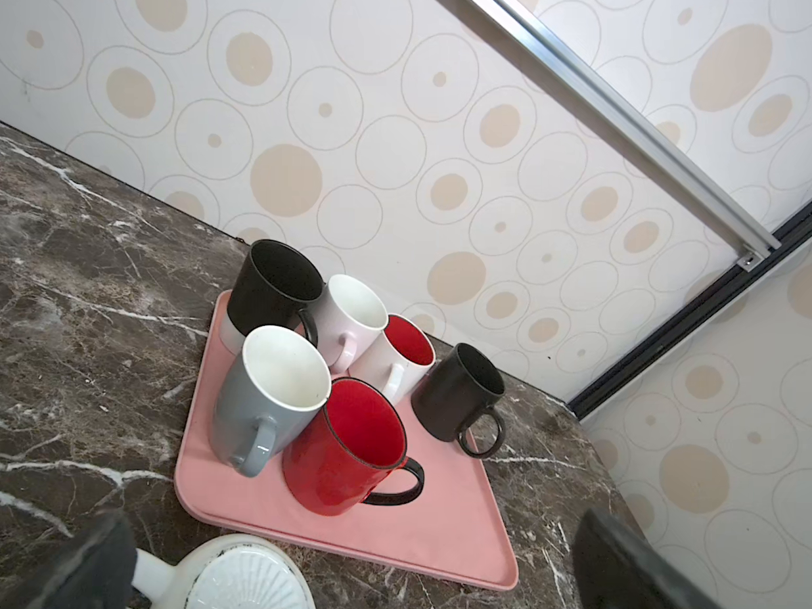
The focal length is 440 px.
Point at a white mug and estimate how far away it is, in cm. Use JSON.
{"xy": [352, 337], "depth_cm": 46.3}
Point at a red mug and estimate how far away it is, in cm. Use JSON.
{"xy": [335, 471], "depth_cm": 36.2}
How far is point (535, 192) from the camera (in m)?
0.693
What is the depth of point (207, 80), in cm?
56.7
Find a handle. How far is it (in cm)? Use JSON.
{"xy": [396, 498], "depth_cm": 40.9}
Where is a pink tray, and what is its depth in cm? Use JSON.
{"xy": [440, 537], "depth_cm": 46.1}
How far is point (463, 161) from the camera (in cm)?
65.6
